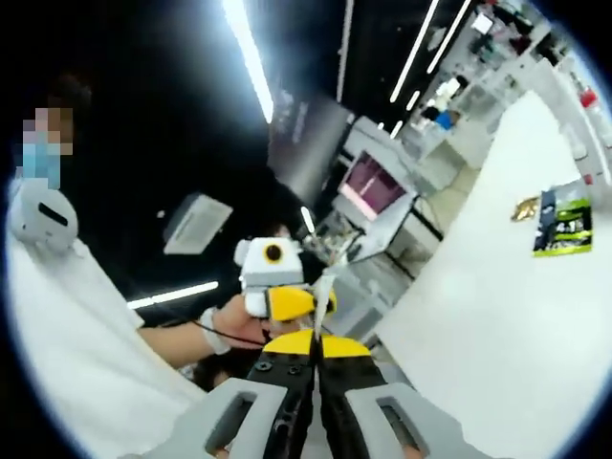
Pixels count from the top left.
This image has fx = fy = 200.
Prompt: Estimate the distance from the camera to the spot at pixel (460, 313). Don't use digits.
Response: twenty-six centimetres

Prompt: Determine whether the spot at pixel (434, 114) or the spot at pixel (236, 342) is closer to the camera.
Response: the spot at pixel (236, 342)

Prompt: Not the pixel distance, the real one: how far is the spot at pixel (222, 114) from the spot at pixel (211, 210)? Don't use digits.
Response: one hundred twenty-one centimetres

